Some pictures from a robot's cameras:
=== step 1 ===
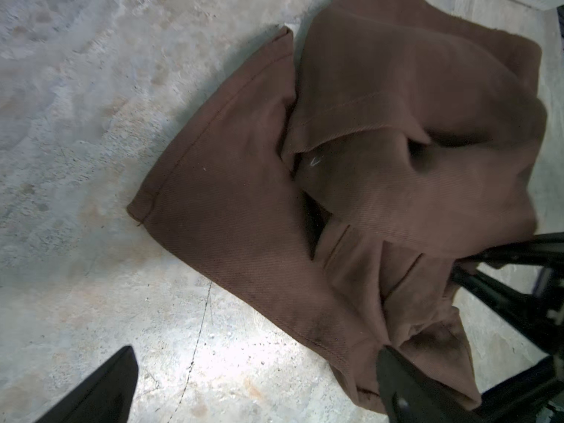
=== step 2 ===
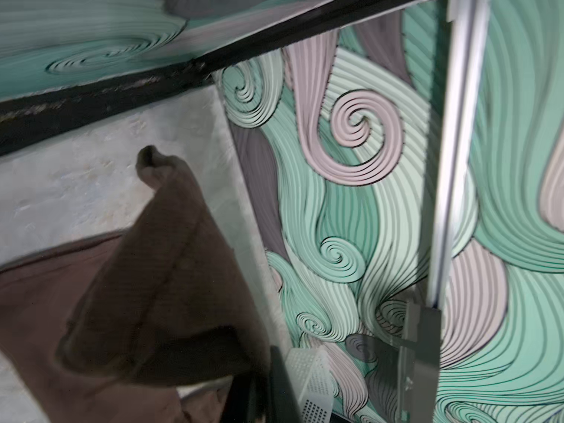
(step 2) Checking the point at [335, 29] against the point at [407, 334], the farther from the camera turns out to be the point at [407, 334].
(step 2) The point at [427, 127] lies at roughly 0.41 m from the camera.
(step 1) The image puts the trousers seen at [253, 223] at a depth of 0.20 m.
